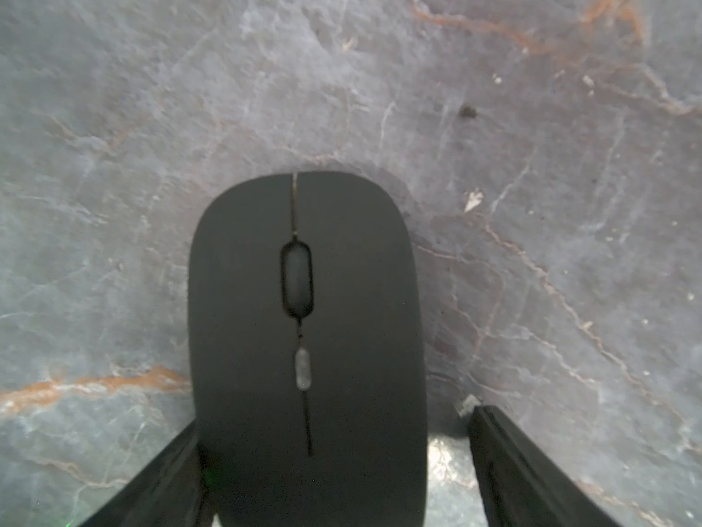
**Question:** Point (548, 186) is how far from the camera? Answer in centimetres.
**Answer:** The depth is 8.8 centimetres.

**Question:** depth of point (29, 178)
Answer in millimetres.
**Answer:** 84 millimetres, roughly.

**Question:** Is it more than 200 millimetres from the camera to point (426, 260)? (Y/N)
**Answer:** N

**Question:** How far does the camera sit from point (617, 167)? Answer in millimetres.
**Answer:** Estimated at 88 millimetres.

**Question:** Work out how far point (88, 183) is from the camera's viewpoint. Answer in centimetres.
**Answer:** Approximately 8.4 centimetres.

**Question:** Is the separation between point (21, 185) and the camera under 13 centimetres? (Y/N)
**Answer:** Y

